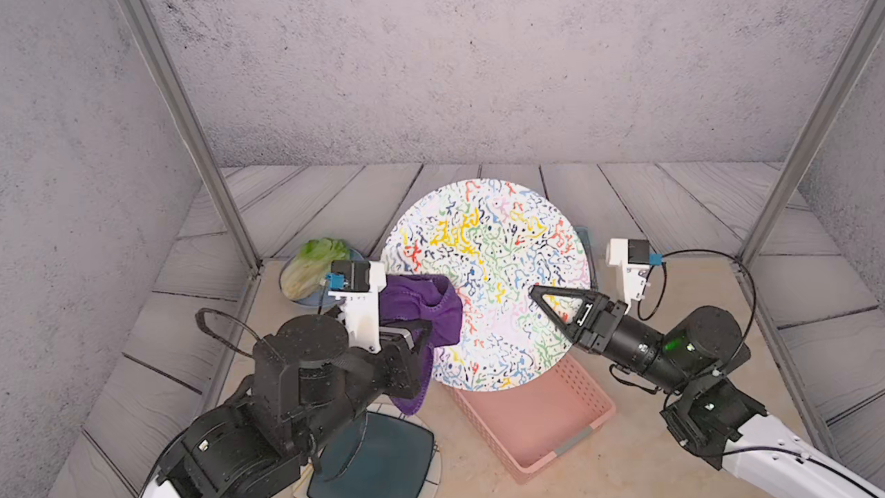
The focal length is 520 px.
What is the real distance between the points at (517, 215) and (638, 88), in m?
0.506
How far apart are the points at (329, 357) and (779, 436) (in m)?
0.445
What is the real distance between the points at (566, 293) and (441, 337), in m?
0.159
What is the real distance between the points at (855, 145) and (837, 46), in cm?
17.2
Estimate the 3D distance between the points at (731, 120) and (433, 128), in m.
0.577
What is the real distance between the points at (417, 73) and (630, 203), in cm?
54.1
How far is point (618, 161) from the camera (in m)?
1.077
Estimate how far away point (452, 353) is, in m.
0.619
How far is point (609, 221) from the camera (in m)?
1.178
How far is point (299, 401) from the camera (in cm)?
42.0
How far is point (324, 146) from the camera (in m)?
1.050
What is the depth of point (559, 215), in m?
0.625
